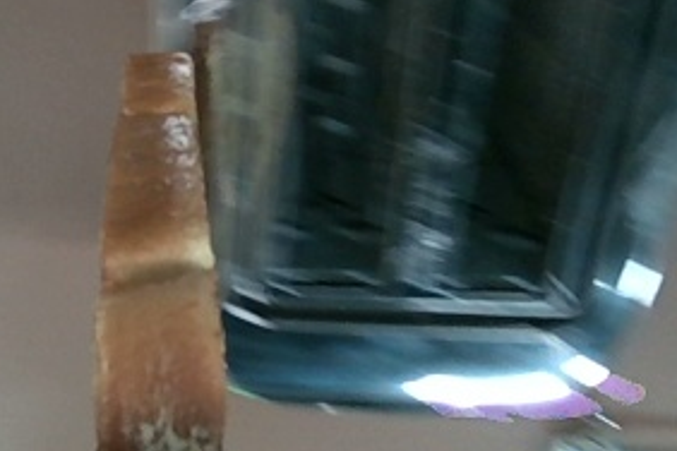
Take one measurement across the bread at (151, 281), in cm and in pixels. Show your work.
Physical size ≈ 1.7 cm
Endpoints: (102, 281), (214, 281)
Size in the image = 214 - 102 = 112 px
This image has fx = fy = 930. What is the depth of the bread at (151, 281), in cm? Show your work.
Distance = focal length * physical size / size in the image = 930 * 1.7 / 112 = 14.1 cm
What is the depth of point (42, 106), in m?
0.464
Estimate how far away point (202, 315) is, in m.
0.138
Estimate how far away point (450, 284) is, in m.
0.295
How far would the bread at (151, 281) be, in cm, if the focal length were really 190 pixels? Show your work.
Distance = focal length * physical size / size in the image = 190 * 1.7 / 112 = 2.9 cm
